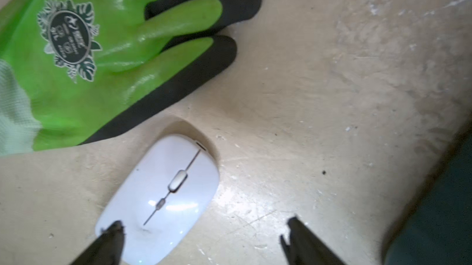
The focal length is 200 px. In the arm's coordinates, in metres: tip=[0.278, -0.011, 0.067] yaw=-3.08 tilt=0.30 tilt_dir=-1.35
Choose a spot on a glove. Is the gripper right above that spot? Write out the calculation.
Glove: at (103, 44)
Where the gripper would land: (212, 188)
Error right in the image ≈ -0.066 m
Error up in the image ≈ 0.088 m
Image right, in the arm's axes = (cos(yaw), sin(yaw)) = (cos(-3.08), sin(-3.08)) = (-0.998, -0.062)
Image up, in the arm's axes = (-sin(yaw), cos(yaw)) = (0.062, -0.998)
Move = error right × image right + error up × image up = -0.066 × (-0.998, -0.062) + 0.088 × (0.062, -0.998) = (0.071, -0.084) m
New position = tip + move = (0.278, -0.011) + (0.071, -0.084) = (0.349, -0.095) m
Length of the move = √(0.071² + (-0.084)²) = 0.110 m
Lined up (within 0.02 m)? 0.110 ≥ 0.02, so no
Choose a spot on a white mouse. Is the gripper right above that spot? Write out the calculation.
White mouse: at (161, 200)
Where the gripper would land: (212, 188)
Error right in the image ≈ -0.035 m
Error up in the image ≈ -0.007 m
Image right, in the arm's axes = (cos(yaw), sin(yaw)) = (cos(-3.08), sin(-3.08)) = (-0.998, -0.062)
Image up, in the arm's axes = (-sin(yaw), cos(yaw)) = (0.062, -0.998)
Move = error right × image right + error up × image up = -0.035 × (-0.998, -0.062) + (-0.007) × (0.062, -0.998) = (0.034, 0.009) m
New position = tip + move = (0.278, -0.011) + (0.034, 0.009) = (0.312, -0.002) m
Length of the move = √(0.034² + 0.009²) = 0.035 m
Lined up (within 0.02 m)? 0.035 ≥ 0.02, so no
